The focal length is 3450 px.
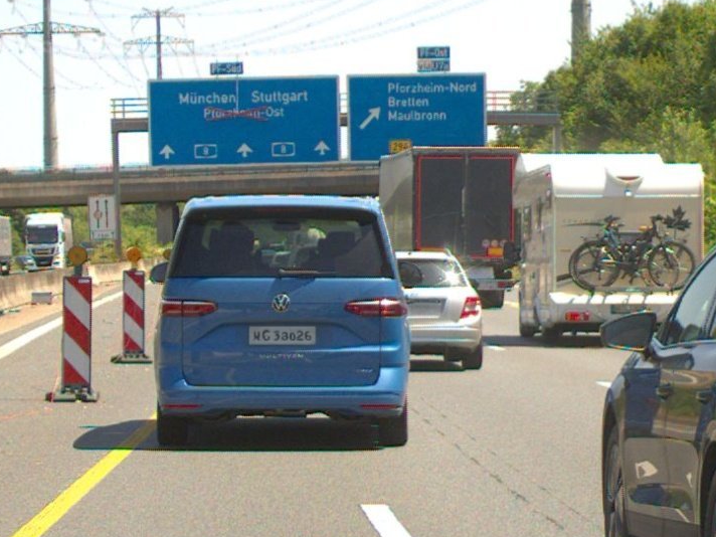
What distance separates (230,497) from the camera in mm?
20679

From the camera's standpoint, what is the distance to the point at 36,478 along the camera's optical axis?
22.0 m

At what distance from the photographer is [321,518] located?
62.8ft

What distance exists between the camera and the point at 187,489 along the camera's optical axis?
21.4 meters

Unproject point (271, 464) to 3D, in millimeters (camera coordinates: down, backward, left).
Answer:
(1335, -23713, 600)

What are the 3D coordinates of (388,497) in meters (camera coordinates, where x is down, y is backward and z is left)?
(1.37, -20.74, -0.18)

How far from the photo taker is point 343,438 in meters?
26.7

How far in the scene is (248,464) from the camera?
23.7 m

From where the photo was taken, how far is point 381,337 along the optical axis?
81.2 ft

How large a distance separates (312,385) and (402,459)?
0.84 metres

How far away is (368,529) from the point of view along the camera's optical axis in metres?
18.4

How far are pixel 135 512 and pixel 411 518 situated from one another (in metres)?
1.65

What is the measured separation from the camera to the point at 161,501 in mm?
20491

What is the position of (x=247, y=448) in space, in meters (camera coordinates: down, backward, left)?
(1.32, -25.57, 0.82)
